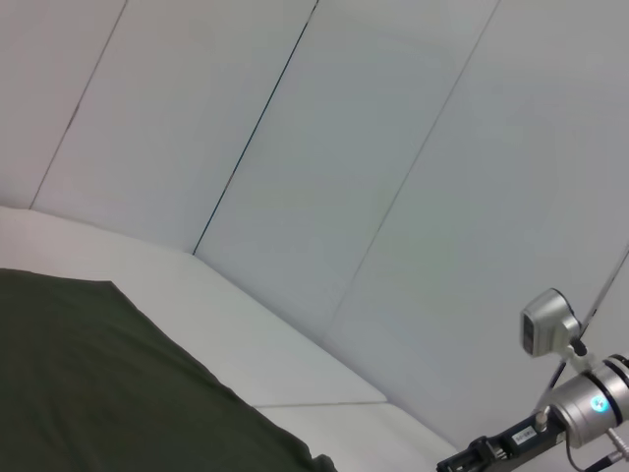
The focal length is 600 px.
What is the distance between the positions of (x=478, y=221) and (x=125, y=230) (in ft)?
2.142

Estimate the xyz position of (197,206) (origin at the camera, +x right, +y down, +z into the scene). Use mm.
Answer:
(-234, -70, 1264)

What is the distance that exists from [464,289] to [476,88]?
0.352 m

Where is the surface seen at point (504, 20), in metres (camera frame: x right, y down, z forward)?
(0.341, -0.381, 1.047)

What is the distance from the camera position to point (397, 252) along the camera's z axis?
1061 mm

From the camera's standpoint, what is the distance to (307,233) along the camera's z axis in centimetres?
117.2

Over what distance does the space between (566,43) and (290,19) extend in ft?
1.772

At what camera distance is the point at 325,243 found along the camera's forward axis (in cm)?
114.6

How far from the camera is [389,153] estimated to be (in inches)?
43.76

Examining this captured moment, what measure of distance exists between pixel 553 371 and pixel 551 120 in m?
0.394

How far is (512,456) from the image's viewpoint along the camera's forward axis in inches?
23.42

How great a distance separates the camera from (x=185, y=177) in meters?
1.209

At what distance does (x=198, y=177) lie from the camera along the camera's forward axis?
1235 mm

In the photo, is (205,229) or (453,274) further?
(205,229)

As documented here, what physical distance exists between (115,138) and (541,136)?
0.721 meters

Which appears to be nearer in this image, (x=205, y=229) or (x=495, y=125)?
(x=495, y=125)

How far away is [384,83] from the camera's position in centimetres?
114.9

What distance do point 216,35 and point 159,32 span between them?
0.123 metres

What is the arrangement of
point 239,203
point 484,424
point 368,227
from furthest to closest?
point 239,203 > point 368,227 > point 484,424

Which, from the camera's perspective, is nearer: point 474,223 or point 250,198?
point 474,223

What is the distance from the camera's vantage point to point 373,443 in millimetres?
775

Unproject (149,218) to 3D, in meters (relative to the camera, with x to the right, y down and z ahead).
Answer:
(-0.312, -0.042, 1.187)

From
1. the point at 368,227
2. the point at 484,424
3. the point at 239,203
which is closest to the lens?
the point at 484,424
